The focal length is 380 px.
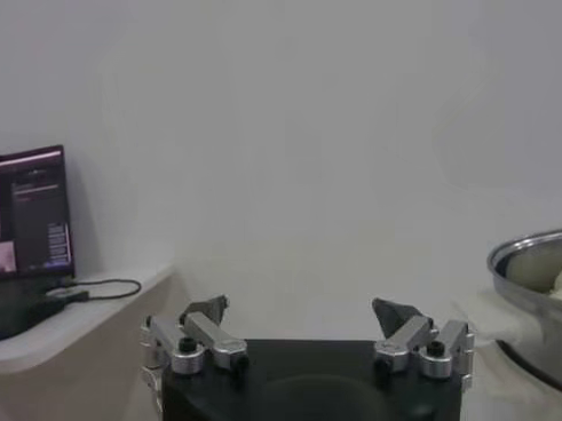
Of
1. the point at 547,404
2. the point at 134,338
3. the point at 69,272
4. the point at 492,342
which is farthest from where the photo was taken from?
the point at 134,338

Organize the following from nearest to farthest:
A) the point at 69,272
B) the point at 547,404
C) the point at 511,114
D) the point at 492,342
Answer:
the point at 547,404 < the point at 492,342 < the point at 511,114 < the point at 69,272

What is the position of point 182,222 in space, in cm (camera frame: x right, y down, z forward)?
(-18.4, 2.2, 70.7)

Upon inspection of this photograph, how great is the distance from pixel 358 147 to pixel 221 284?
1.159 ft

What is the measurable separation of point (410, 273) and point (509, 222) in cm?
18.2

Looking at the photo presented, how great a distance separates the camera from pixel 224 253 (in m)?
0.700

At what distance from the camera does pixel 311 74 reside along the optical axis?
2.091 ft

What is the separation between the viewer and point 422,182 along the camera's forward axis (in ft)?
2.056

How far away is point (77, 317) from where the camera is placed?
0.486 metres

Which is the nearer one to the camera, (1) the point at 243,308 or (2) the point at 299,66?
(2) the point at 299,66

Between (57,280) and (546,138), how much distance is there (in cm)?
85.4

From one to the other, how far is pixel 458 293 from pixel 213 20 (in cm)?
63.4

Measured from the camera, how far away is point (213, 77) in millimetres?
667

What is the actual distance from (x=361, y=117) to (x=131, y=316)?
0.578 m

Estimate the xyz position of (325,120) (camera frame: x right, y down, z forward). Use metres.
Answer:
(0.076, -0.153, 0.642)

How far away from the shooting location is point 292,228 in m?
0.673

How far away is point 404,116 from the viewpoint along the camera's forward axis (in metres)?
0.620

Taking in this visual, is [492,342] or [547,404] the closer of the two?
[547,404]

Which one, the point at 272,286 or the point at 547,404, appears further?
the point at 272,286

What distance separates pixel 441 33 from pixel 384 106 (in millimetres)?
142

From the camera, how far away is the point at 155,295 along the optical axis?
73.2 centimetres

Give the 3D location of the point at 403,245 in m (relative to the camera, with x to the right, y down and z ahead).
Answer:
(0.211, 0.060, 0.644)

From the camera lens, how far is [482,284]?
0.629 metres
